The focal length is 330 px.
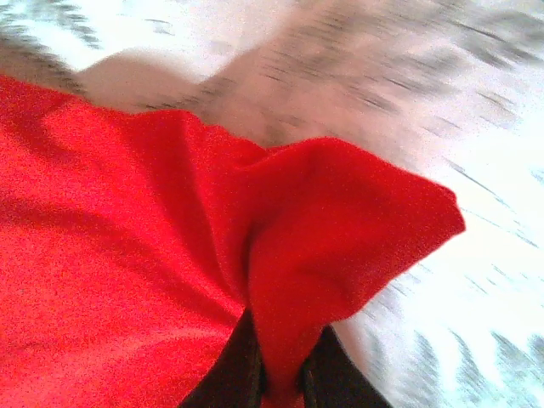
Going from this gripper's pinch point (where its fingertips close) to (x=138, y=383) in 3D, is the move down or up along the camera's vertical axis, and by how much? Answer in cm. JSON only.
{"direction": "down", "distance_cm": 3.6}

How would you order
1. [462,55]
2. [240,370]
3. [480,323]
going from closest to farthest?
[240,370] → [462,55] → [480,323]

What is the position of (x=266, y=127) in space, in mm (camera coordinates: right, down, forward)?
(-2, -27, 111)

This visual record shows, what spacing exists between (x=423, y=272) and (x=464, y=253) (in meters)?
0.01

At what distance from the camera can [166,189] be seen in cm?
10.5

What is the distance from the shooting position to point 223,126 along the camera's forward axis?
0.369ft

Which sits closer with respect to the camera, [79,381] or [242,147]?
[242,147]

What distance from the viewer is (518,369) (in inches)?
4.88

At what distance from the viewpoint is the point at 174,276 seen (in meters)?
0.11

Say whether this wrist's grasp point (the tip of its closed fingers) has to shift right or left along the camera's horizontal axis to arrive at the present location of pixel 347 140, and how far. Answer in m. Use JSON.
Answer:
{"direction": "right", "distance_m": 0.023}

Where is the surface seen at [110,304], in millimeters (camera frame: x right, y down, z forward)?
(-59, 35, 118)

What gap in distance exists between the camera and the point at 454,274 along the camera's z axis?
0.12 m

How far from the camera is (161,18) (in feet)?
0.35

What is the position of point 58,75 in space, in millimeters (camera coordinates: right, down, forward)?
(-75, -46, 114)

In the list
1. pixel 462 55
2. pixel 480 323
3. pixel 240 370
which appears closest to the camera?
pixel 240 370

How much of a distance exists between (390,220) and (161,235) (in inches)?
2.83

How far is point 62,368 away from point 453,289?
151 mm

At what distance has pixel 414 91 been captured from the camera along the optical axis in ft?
0.34

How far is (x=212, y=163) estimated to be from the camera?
0.10 meters

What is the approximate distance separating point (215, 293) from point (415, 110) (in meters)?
0.09

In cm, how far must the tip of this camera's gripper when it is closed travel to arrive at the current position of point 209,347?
3.9

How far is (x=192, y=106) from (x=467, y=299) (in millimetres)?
119

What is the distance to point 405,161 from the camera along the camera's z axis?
0.360ft

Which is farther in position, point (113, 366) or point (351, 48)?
point (113, 366)

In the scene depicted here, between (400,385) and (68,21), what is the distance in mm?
180

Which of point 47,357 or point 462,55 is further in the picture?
point 47,357

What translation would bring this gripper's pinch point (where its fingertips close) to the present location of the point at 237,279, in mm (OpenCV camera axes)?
(-13, -11, 2)
